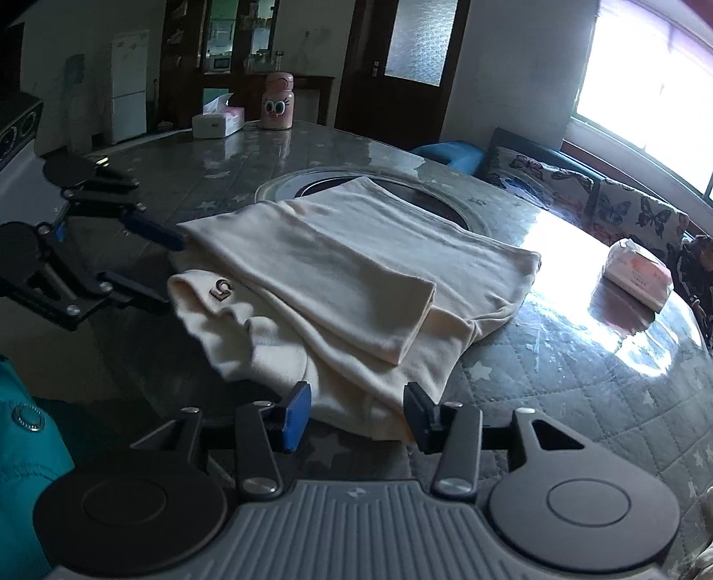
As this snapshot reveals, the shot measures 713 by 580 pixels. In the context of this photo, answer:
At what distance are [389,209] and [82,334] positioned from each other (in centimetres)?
37.1

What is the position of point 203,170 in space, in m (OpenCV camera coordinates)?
(-0.242, -0.220, 0.452)

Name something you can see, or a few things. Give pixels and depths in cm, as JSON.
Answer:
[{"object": "tissue box", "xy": [219, 123], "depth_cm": 59.0}]

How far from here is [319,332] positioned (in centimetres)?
21.4

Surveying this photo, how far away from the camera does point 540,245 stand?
0.43 metres

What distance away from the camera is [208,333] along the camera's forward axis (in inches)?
7.83

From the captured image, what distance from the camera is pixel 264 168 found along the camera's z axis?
1.569ft

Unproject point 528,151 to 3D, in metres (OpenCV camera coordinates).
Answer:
(0.992, -0.909, 1.572)

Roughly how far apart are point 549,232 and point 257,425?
1.839 feet

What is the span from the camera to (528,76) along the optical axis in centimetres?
142.6

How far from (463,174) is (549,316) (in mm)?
455

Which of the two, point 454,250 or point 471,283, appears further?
point 454,250

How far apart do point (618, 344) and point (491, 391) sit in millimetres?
207

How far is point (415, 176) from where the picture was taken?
0.55 metres

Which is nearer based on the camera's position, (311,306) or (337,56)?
(311,306)

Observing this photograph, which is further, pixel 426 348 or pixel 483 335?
pixel 483 335

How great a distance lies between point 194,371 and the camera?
18.9cm

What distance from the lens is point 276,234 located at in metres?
0.28
